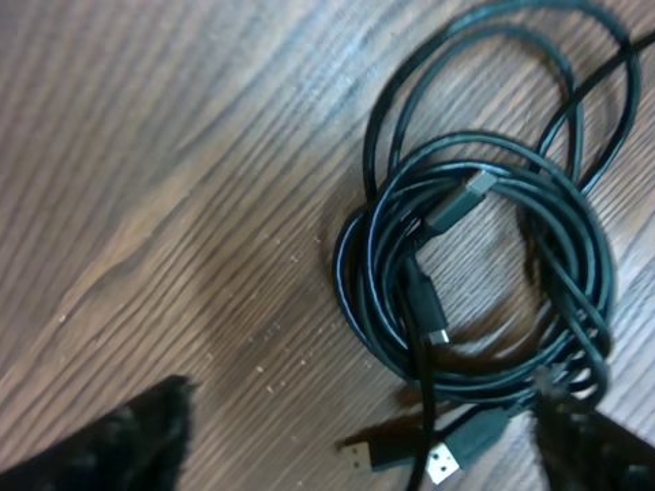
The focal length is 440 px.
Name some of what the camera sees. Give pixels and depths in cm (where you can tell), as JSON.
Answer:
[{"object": "wood table", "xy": [94, 205], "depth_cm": 19.2}, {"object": "cables", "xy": [476, 273]}]

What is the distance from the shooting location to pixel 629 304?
0.604 feet

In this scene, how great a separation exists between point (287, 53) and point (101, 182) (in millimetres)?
92

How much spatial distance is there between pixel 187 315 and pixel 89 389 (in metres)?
0.060

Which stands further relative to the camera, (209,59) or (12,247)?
(12,247)

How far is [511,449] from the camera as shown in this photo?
0.202 meters

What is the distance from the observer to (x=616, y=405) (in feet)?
0.640

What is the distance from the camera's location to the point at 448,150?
176 mm

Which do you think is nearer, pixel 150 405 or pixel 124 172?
pixel 150 405

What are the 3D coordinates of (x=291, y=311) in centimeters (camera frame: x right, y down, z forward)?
(-1.5, 2.9, 19.6)

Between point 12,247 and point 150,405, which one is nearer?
point 150,405

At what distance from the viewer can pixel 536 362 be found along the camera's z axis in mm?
174

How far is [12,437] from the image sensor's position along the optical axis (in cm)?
21.9

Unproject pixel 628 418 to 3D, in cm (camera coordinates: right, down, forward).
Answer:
(14.2, 8.2, 19.6)

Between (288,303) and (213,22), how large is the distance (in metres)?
0.116

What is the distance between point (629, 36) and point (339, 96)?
116 mm

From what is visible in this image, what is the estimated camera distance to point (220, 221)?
0.190 m

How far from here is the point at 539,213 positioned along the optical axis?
16.5 cm
